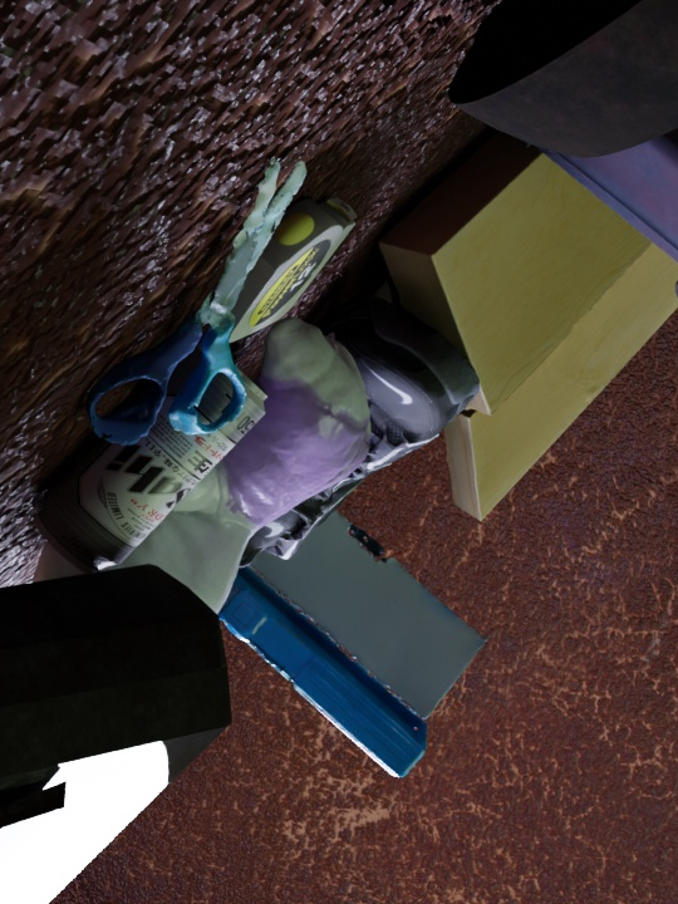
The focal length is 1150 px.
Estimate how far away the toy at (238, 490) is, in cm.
58.4
